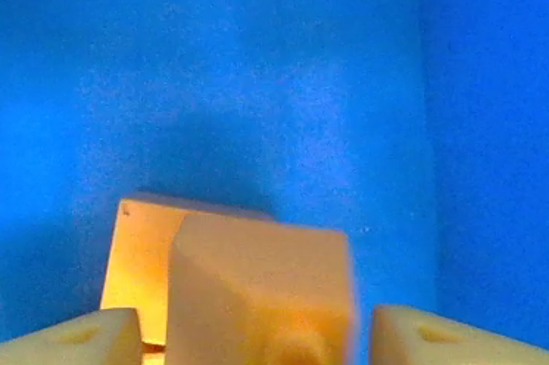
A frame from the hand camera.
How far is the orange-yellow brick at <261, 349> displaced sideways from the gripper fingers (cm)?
right by 0.1 cm
